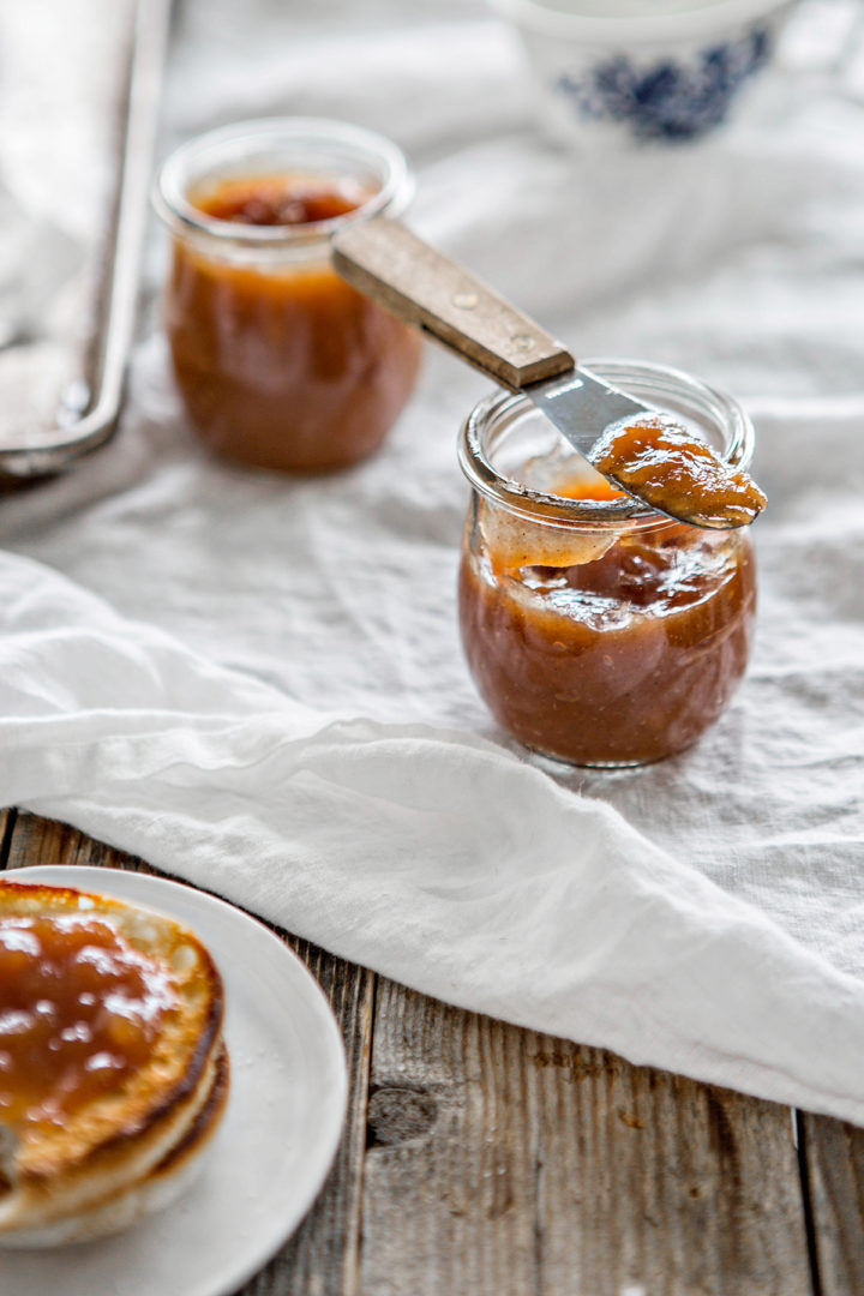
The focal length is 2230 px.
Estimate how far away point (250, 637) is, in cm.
59.2
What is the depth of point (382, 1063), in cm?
47.7
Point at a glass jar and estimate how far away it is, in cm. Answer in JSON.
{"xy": [599, 586], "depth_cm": 51.3}
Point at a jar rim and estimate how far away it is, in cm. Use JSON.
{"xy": [591, 507], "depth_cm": 49.5}
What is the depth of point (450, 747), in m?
0.518
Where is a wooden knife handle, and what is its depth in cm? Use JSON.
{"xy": [445, 303], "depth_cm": 54.9}
